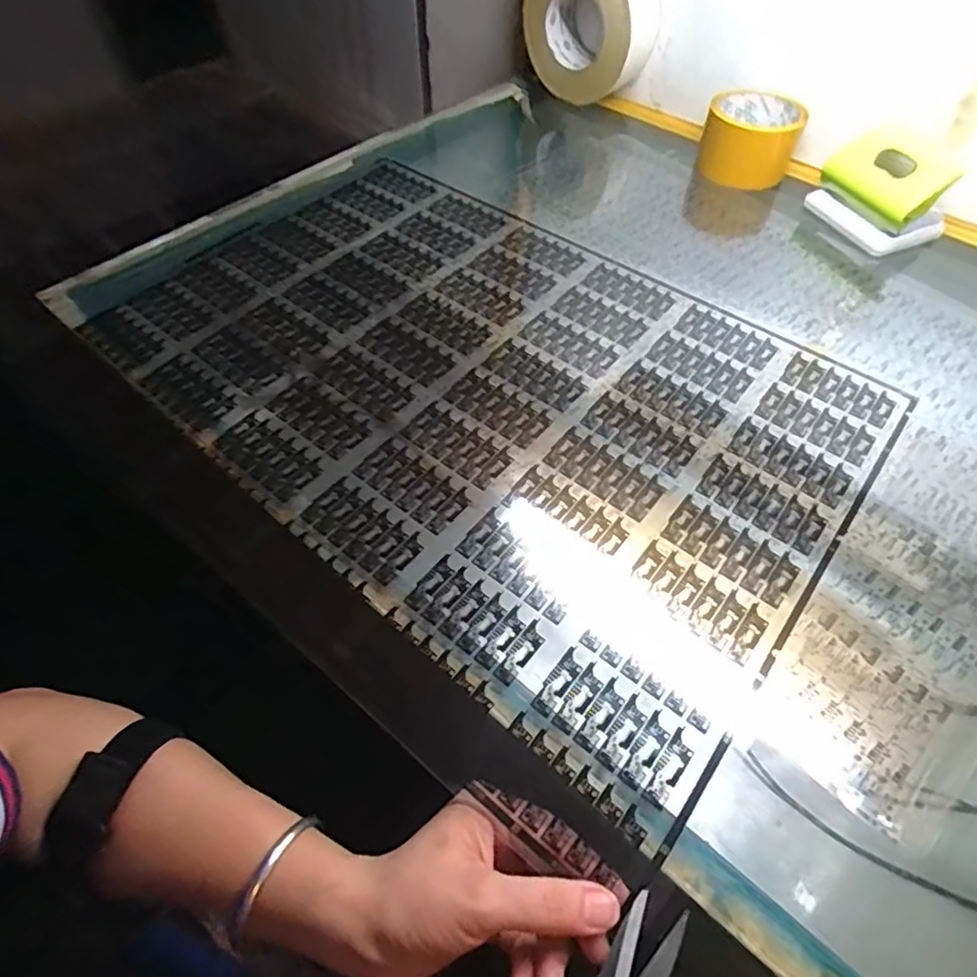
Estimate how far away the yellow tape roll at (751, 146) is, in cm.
60.3
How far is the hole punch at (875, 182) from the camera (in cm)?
53.6
